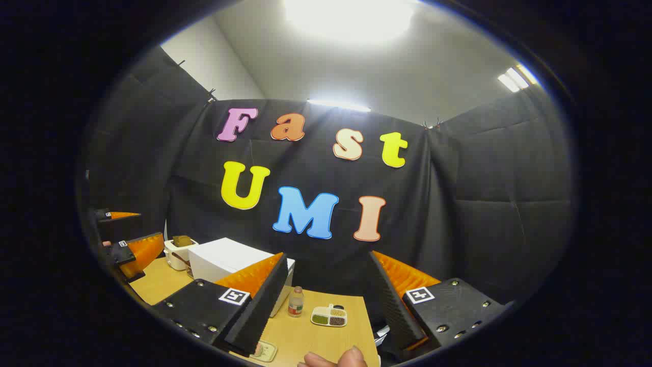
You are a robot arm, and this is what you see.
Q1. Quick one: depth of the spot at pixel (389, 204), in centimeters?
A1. ~91.0 centimeters

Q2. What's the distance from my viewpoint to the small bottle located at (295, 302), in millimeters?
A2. ~448 millimeters

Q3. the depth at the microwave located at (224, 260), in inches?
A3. ~19.8 inches

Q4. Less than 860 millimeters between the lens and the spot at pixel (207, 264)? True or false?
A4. True

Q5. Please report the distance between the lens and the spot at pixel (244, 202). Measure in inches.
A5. ~35.7 inches

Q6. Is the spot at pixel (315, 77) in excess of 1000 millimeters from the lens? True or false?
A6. True

